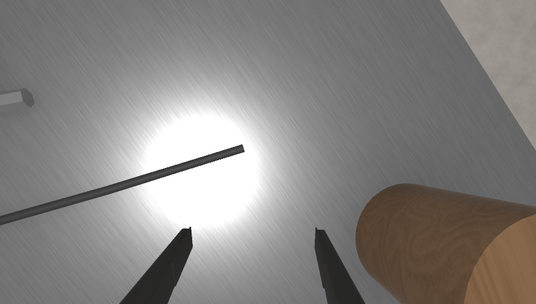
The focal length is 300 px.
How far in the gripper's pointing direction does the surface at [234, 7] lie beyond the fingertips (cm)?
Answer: 4.9 centimetres.
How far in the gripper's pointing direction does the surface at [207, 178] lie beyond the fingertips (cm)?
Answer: 2.0 centimetres.
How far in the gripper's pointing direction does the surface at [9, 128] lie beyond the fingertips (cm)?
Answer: 1.5 centimetres.
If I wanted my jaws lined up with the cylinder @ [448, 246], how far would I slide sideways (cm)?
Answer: 7.1 centimetres to the right.
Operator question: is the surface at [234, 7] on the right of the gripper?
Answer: No.
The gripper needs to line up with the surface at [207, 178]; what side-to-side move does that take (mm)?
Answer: 26 millimetres to the left.
